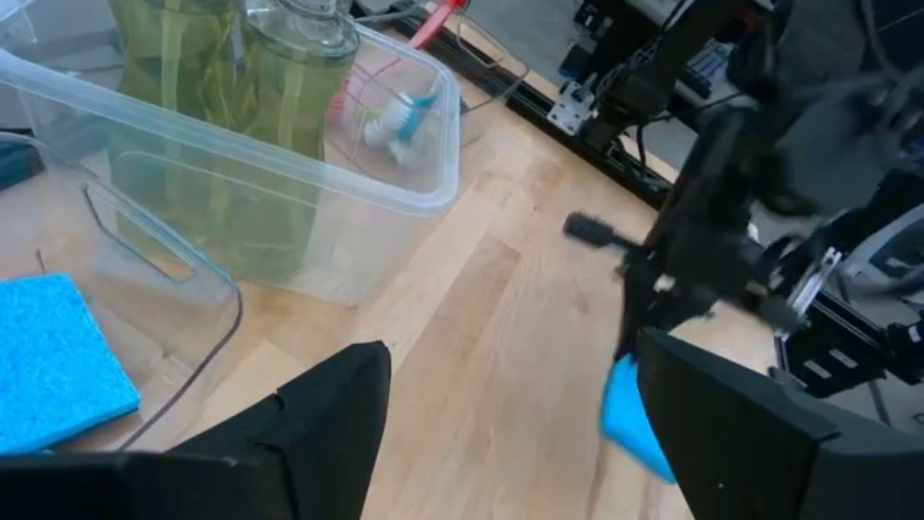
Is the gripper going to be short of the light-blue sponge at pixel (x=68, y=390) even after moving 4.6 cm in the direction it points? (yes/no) yes
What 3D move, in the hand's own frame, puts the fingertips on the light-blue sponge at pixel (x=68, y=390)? The fingertips will meet the light-blue sponge at pixel (x=68, y=390) after a gripper-frame move of 8.9 in to the left, 3.7 in down and 4.5 in forward.
